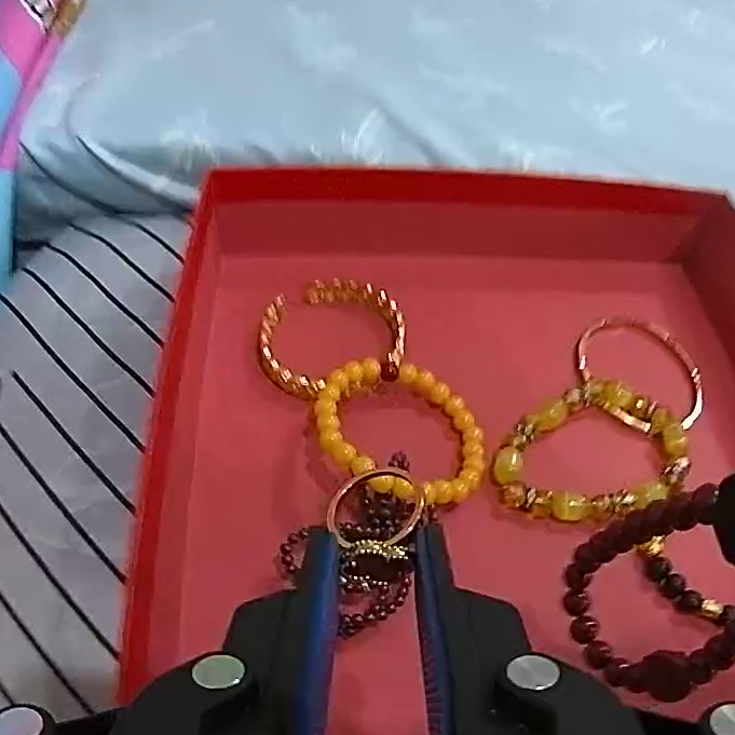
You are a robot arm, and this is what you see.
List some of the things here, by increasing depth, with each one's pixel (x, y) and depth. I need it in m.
- dark bead necklace: [375, 586]; 0.197 m
- gold bangle: [353, 378]; 0.236 m
- gold bangle: [612, 397]; 0.248 m
- gold bangle: [335, 290]; 0.277 m

